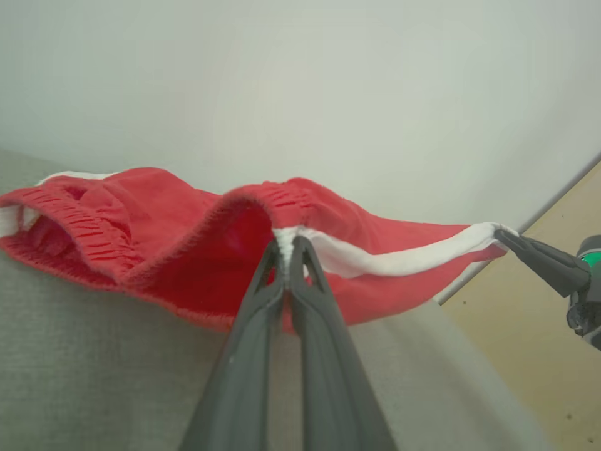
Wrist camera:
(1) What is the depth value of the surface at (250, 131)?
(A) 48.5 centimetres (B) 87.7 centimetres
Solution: A
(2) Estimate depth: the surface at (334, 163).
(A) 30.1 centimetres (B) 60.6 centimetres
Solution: B
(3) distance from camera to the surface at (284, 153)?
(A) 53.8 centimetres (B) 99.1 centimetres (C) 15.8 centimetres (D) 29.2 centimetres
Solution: A
